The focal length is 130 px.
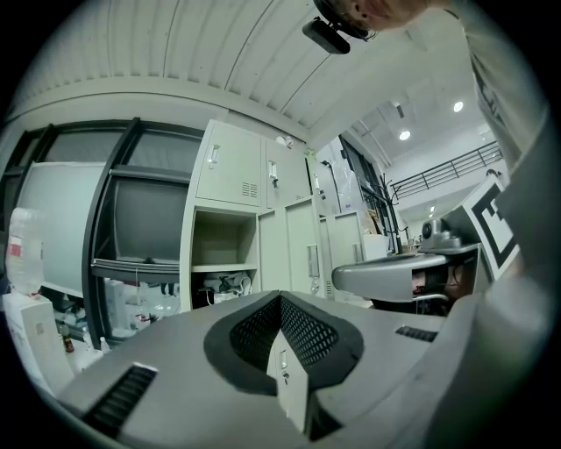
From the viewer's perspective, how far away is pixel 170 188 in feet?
3.208

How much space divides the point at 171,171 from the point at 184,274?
1096 millimetres

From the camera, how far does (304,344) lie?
0.214ft

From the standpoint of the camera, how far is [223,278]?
585 mm

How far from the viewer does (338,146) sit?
2.747m

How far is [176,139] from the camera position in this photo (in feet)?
3.599

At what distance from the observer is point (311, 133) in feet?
5.146

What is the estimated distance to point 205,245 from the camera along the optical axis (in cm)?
73.5

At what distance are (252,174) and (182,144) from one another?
130.4 centimetres

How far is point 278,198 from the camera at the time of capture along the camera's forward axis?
1.987 ft

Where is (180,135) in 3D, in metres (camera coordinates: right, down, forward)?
(-1.130, -1.008, 1.103)

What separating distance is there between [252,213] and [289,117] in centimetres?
164.2

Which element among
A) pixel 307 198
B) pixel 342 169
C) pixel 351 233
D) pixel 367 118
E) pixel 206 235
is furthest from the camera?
pixel 367 118

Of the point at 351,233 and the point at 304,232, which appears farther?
the point at 351,233

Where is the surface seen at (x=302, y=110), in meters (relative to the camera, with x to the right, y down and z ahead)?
(0.276, -1.438, 1.334)

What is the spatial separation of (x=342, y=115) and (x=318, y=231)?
1.631 metres

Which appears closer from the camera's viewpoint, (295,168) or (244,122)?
(295,168)
